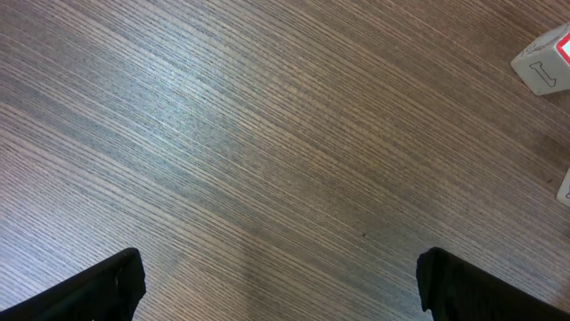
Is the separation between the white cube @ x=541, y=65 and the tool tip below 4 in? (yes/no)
no

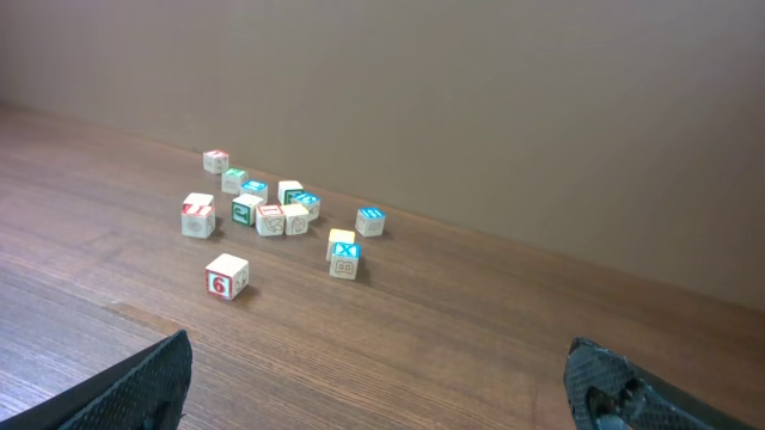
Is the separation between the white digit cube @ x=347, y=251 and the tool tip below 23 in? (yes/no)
yes

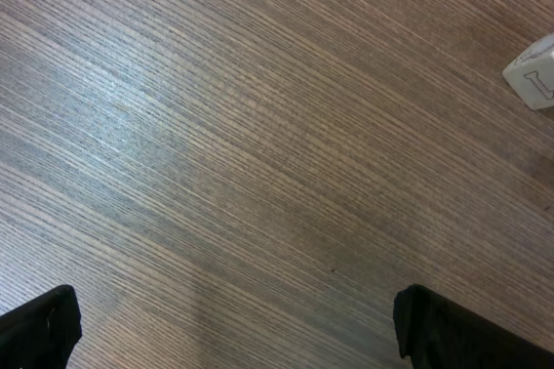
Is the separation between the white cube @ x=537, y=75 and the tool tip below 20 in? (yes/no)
yes

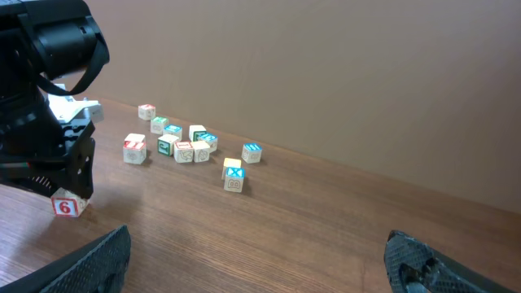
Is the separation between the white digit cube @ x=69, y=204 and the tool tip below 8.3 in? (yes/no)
no

